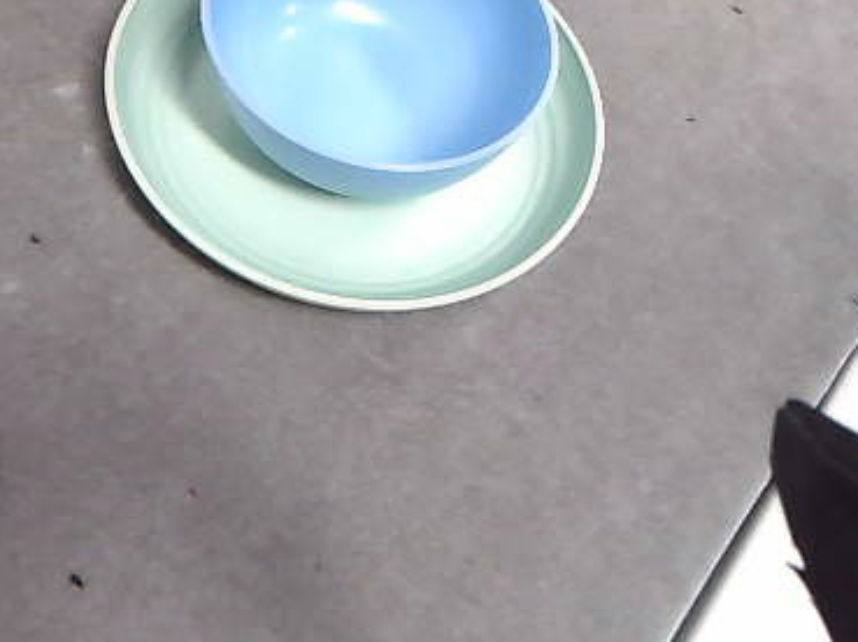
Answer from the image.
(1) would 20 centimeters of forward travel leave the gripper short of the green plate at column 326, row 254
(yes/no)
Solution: yes
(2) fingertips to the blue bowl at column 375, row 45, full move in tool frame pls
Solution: The fingertips will meet the blue bowl at column 375, row 45 after a gripper-frame move of 0.6 centimeters to the left, 3.3 centimeters down and 34.4 centimeters forward.
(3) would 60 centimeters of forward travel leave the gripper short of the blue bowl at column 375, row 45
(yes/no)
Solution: no
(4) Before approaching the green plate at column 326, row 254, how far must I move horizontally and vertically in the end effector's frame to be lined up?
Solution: Move the gripper 2.4 centimeters to the left and 9.4 centimeters down.
